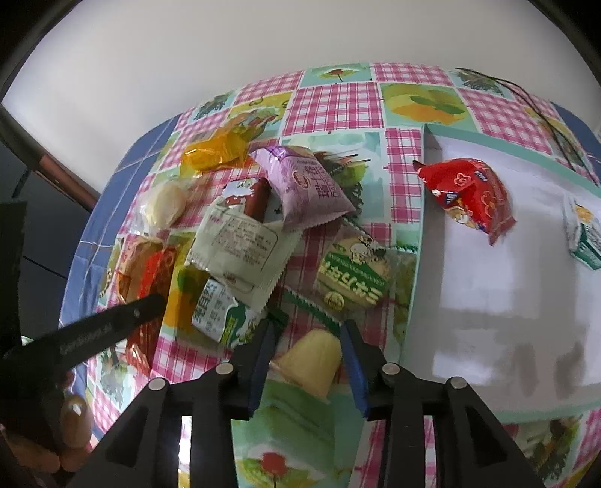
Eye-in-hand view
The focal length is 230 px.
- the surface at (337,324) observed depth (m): 0.152
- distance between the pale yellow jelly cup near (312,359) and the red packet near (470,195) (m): 0.143
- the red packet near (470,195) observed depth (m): 0.118
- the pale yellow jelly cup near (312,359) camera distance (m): 0.121
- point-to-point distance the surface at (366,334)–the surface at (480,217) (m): 0.108
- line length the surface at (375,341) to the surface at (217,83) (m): 0.539
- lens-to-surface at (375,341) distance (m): 0.145
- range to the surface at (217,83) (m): 0.354
